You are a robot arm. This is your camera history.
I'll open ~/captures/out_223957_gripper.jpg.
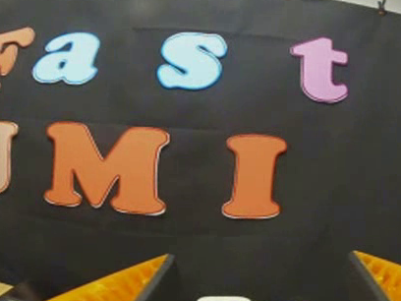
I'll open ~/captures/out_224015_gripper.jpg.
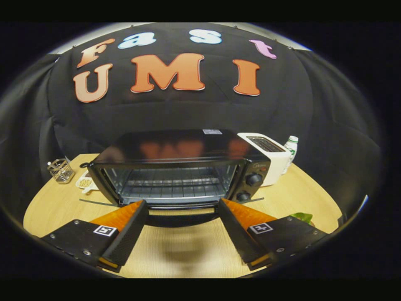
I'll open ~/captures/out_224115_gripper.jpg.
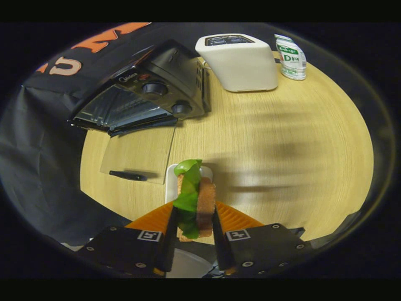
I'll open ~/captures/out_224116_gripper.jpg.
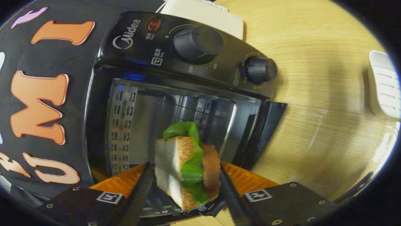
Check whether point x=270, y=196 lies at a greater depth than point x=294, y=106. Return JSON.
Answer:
{"answer": false}
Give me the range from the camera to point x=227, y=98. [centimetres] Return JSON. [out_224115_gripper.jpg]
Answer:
{"answer_cm": 27.3}
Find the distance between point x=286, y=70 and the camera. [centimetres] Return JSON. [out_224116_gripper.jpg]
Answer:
{"answer_cm": 17.0}
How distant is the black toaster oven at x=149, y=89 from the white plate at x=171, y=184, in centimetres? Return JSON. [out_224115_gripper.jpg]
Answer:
{"answer_cm": 18.2}
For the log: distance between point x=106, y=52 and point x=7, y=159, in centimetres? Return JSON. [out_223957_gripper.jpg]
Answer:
{"answer_cm": 50.3}
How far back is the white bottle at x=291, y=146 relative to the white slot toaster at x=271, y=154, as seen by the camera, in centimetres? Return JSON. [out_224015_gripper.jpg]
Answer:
{"answer_cm": 7.1}
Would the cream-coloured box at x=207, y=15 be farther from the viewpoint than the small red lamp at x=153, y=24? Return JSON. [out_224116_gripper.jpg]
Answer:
{"answer": true}
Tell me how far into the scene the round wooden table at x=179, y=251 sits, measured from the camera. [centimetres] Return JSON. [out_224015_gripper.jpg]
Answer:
{"answer_cm": 21.6}
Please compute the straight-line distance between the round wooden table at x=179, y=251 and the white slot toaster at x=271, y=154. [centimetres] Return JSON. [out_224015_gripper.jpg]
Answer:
{"answer_cm": 36.9}
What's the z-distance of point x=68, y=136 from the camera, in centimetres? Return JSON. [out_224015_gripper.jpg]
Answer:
{"answer_cm": 64.5}
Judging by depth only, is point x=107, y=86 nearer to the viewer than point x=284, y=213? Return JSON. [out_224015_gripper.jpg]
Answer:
{"answer": false}
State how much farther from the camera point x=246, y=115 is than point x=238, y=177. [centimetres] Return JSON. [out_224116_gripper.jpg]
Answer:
{"answer_cm": 6.9}
